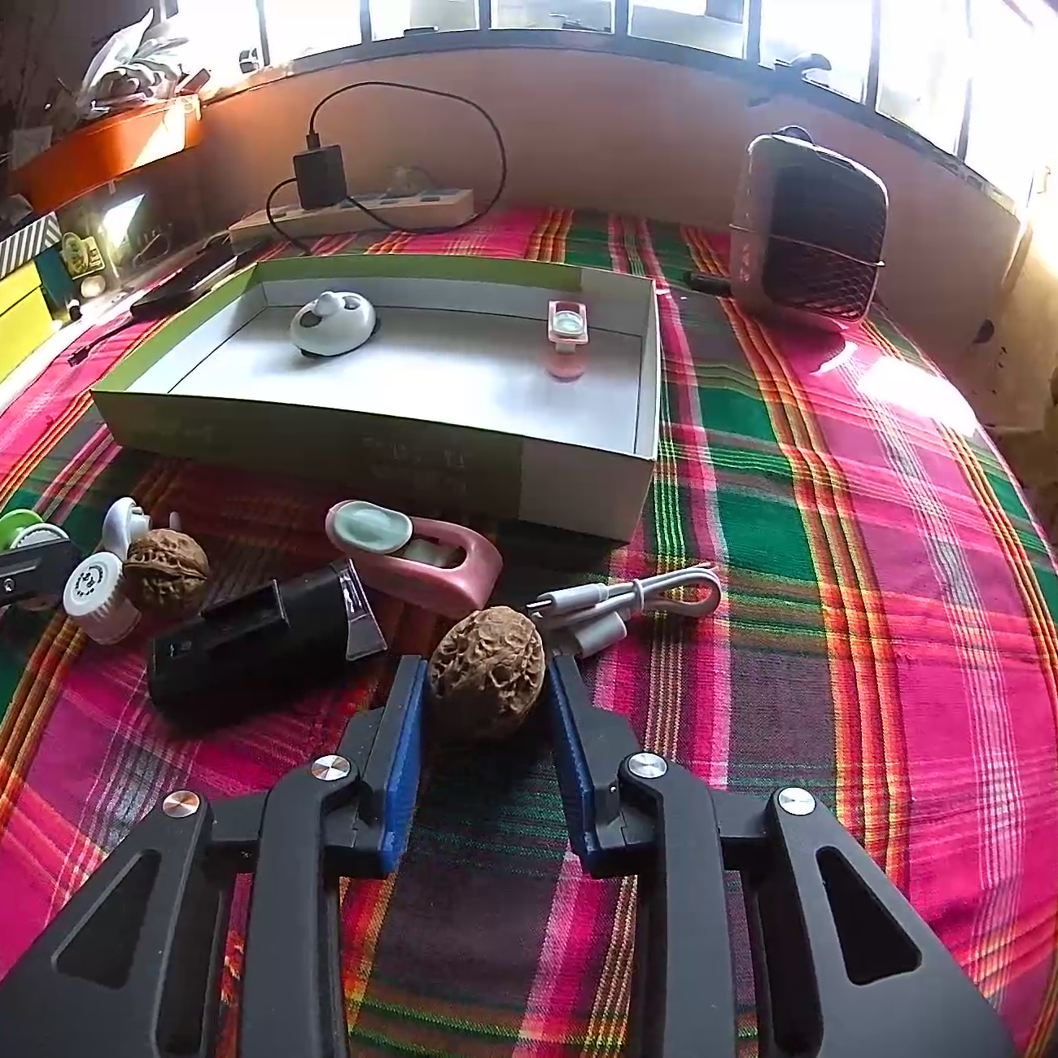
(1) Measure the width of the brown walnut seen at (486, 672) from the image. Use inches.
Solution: 1.0 inches
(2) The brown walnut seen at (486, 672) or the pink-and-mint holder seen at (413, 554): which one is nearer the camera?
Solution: the brown walnut
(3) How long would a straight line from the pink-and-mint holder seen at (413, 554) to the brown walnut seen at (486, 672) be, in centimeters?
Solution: 4.3 centimeters
